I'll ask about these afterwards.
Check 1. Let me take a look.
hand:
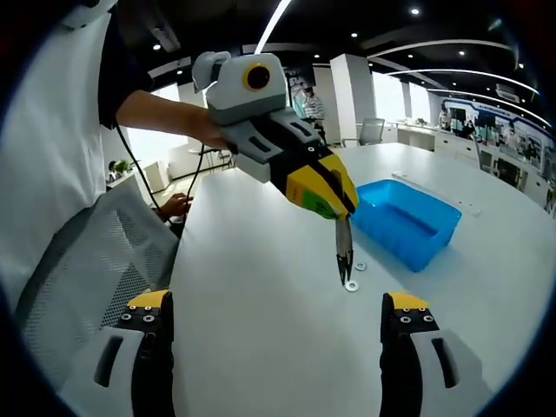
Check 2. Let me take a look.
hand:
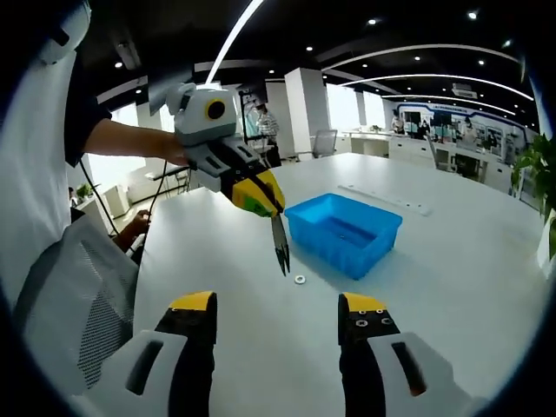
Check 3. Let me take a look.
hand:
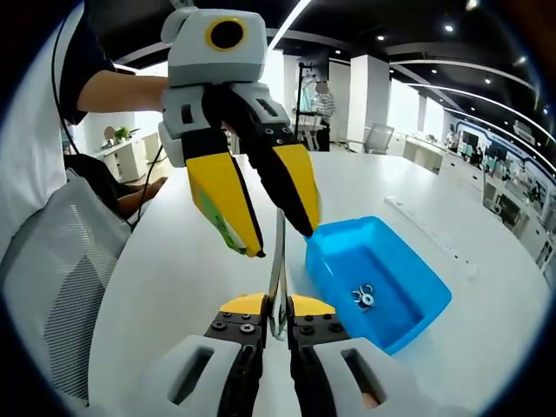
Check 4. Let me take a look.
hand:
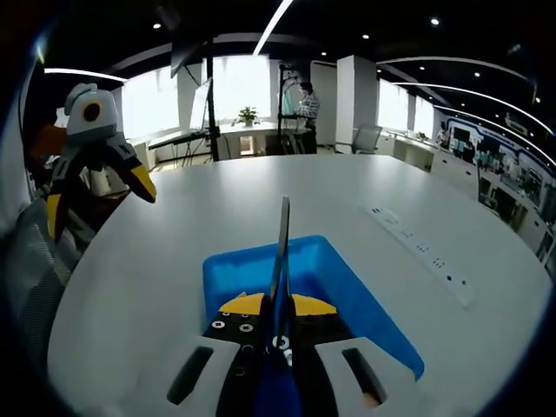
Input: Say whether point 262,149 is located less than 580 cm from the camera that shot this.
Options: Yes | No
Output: Yes
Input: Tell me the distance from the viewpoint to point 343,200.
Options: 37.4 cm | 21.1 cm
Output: 37.4 cm
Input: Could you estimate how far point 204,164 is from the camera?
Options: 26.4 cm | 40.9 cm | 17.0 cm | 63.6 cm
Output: 63.6 cm
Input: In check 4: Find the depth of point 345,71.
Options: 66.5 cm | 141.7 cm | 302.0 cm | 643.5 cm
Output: 302.0 cm
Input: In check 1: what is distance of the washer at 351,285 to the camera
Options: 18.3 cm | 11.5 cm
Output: 18.3 cm
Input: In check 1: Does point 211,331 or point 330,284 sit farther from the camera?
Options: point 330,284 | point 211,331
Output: point 330,284
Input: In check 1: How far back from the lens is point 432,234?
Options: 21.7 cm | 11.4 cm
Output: 21.7 cm
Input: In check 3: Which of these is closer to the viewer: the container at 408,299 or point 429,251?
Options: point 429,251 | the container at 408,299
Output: the container at 408,299
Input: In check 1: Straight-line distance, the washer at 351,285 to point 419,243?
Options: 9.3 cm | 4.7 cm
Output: 9.3 cm
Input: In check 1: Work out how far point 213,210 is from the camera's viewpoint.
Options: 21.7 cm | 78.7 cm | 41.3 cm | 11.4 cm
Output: 41.3 cm
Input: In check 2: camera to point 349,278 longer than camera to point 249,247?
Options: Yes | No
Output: No
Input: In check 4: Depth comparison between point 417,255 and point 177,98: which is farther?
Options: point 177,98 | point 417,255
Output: point 177,98
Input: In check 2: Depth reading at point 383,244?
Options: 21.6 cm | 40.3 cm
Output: 21.6 cm
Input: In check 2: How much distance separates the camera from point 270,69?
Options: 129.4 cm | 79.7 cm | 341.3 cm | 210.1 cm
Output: 341.3 cm
